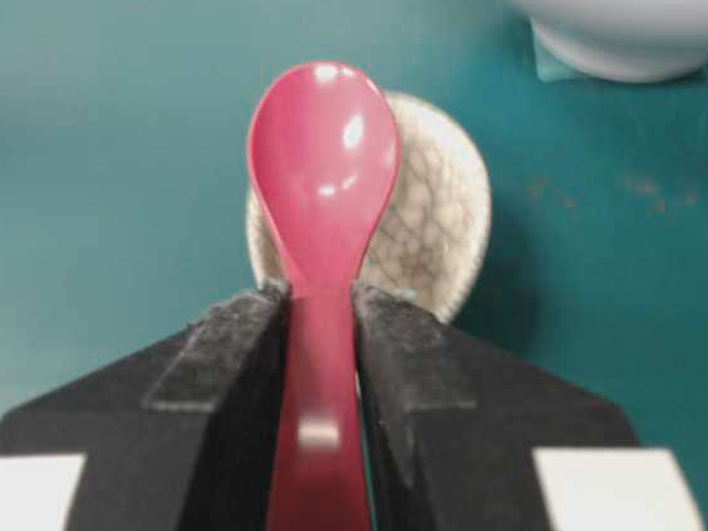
i need the depth for the surface at (627,459)
A rough figure will do. Tell me briefly. Roughly 8 cm from the viewpoint.
Give the depth of the surface at (14,358) relative to the camera. A rough figure will do. Tell me briefly. 22 cm or so.
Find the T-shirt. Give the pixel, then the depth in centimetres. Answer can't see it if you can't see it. can't see it
